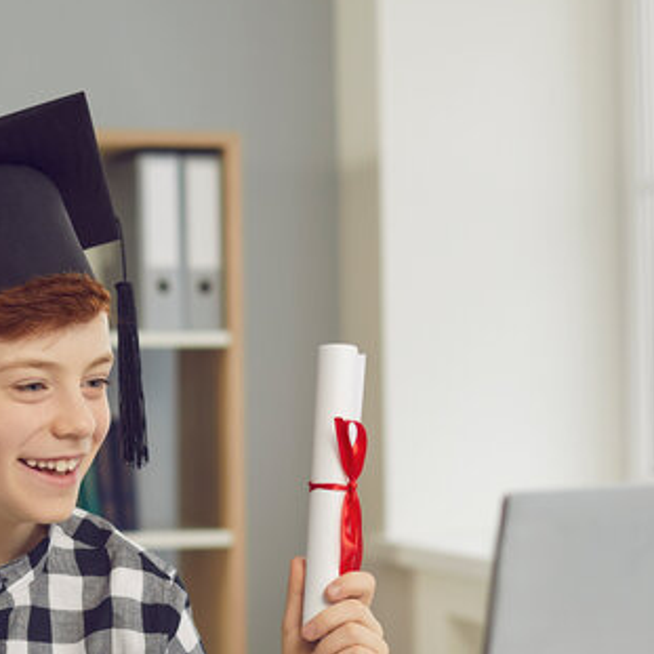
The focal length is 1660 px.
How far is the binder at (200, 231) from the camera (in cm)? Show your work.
Edge pixels: (202, 152), (204, 330)
Physical size: about 33.7 cm
Size in the image = sqrt((204 - 202)^2 + (330 - 152)^2) = 178 px
Depth = focal length * physical size / size in the image = 1660 * 33.7 / 178 = 314.3 cm
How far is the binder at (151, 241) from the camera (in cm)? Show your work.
Edge pixels: (144, 152), (153, 330)
Physical size: about 33.5 cm
Size in the image = sqrt((153 - 144)^2 + (330 - 152)^2) = 178 px
Depth = focal length * physical size / size in the image = 1660 * 33.5 / 178 = 312.4 cm
